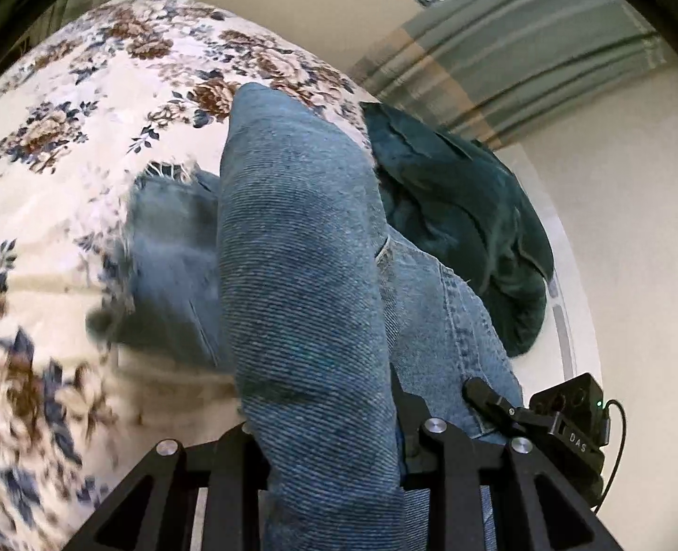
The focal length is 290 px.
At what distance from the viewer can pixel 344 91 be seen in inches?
35.96

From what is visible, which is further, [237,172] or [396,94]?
[396,94]

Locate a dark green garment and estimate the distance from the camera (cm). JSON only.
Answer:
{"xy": [471, 210], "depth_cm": 62.3}

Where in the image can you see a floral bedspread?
[57,163]

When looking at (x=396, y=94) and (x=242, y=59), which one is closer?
(x=242, y=59)

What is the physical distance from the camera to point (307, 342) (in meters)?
0.069

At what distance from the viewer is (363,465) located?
6.0 centimetres

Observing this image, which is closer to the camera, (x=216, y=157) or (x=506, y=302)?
(x=216, y=157)

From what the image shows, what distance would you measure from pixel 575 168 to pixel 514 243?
87.0 centimetres

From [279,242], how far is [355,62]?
143.0 centimetres

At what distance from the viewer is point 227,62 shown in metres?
0.592

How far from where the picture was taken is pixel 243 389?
0.220 ft

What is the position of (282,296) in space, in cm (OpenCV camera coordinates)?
(-1.4, 0.5, 7.1)

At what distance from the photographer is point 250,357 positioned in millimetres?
67

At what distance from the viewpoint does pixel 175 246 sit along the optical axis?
0.714 feet

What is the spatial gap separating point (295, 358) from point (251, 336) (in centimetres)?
1.2

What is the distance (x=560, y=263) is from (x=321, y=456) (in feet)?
4.296

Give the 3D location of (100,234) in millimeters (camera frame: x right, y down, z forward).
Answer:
(-339, -64, 305)

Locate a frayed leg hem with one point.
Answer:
[169,168]

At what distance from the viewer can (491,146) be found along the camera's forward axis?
1371 mm
